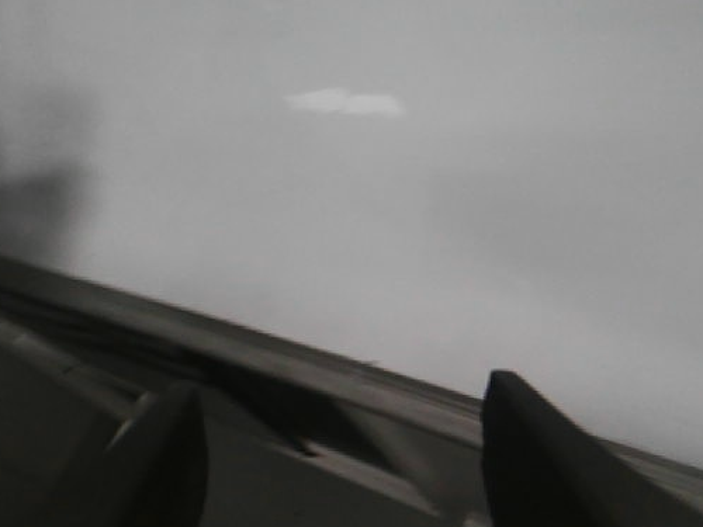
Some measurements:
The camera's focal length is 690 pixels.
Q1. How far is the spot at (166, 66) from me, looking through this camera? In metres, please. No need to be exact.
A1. 0.29

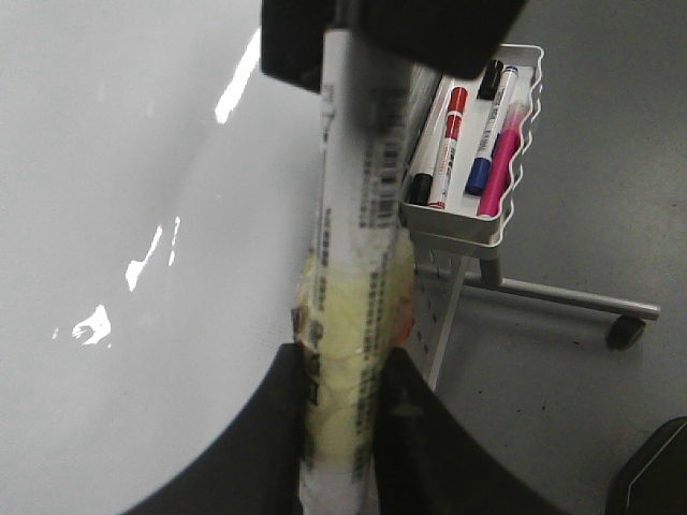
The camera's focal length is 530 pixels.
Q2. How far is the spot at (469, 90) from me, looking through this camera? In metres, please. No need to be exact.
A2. 0.49

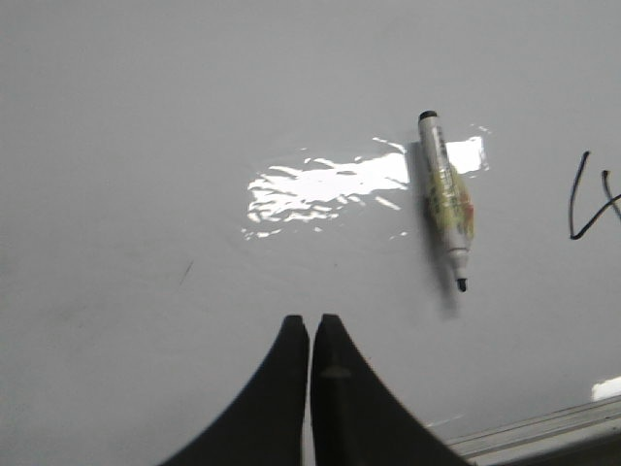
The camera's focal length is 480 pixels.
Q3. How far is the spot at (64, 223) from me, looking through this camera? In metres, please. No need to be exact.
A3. 0.31

